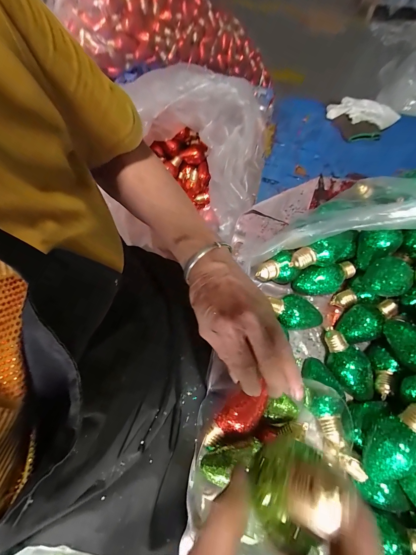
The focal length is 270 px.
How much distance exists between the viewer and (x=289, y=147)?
21.69 inches

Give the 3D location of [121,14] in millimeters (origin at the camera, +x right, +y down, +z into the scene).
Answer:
(-284, -864, 877)

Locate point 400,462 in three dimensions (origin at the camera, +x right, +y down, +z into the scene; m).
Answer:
(0.197, 0.189, 0.273)

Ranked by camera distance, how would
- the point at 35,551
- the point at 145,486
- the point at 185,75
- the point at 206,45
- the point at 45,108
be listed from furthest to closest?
1. the point at 206,45
2. the point at 185,75
3. the point at 35,551
4. the point at 145,486
5. the point at 45,108

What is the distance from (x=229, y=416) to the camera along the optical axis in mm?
289

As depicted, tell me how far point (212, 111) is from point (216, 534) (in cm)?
71.0

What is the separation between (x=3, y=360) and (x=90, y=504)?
264 mm

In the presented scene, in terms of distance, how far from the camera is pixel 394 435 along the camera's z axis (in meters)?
0.280

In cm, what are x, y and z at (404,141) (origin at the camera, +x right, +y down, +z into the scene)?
(40.2, -27.8, 54.5)

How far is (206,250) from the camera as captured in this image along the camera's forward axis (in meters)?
0.261

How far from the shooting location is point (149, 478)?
0.325 meters

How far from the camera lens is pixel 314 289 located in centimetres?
40.0

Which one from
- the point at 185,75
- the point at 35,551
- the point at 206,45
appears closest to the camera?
the point at 35,551

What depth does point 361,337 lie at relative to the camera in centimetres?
37.9

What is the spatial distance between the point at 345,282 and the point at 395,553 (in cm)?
31.5

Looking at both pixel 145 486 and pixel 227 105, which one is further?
pixel 227 105

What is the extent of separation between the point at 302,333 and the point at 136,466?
28.7 cm

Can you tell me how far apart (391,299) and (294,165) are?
313 millimetres

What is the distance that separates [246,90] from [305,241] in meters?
0.401

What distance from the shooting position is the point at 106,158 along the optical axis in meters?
0.243

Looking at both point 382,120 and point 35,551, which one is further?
point 382,120

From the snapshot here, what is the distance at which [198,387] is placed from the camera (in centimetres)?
40.1

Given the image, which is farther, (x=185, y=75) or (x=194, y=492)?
(x=185, y=75)
